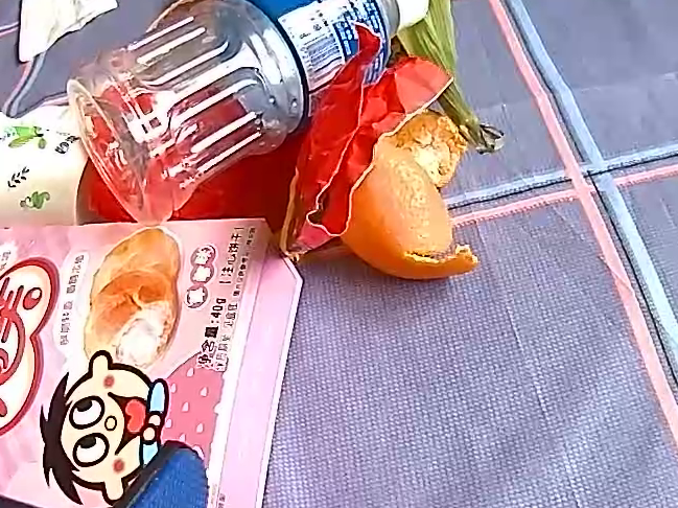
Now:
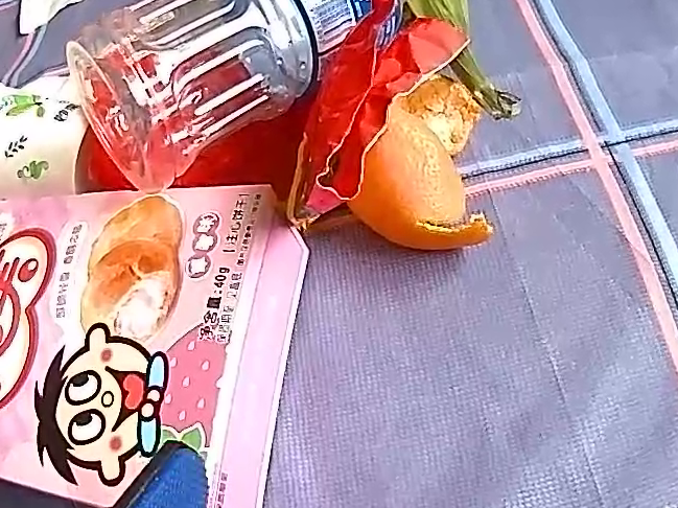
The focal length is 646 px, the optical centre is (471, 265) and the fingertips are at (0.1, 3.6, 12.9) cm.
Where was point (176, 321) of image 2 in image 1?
[175, 349]
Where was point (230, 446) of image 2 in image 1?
[228, 468]
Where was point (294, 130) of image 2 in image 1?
[286, 164]
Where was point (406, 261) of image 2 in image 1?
[395, 290]
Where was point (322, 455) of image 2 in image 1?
[315, 475]
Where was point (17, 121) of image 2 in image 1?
[19, 153]
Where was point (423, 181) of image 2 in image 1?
[411, 214]
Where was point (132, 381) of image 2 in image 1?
[134, 406]
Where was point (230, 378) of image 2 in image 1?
[227, 404]
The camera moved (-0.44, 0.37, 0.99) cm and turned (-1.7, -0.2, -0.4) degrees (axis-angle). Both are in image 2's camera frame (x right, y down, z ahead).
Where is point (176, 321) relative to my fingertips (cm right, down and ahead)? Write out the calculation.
In image 1: (175, 349)
Lens distortion: too large to triangulate
Depth ≈ 19.0 cm
Right of the camera ≈ -9.4 cm
Down from the camera ≈ 1.8 cm
Offset = (right, down, depth) - fingertips = (-9.4, 1.8, 19.0) - (0.1, 3.6, 12.9) = (-9.5, -1.8, 6.1) cm
Is that point where the fingertips would close? no
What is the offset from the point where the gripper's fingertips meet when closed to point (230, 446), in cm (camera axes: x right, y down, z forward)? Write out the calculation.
In image 1: (228, 468)
Lens distortion: too large to triangulate
Depth ≈ 18.1 cm
Right of the camera ≈ -7.3 cm
Down from the camera ≈ 5.5 cm
Offset = (right, down, depth) - fingertips = (-7.3, 5.5, 18.1) - (0.1, 3.6, 12.9) = (-7.4, 1.9, 5.2) cm
Is that point where the fingertips would close? no
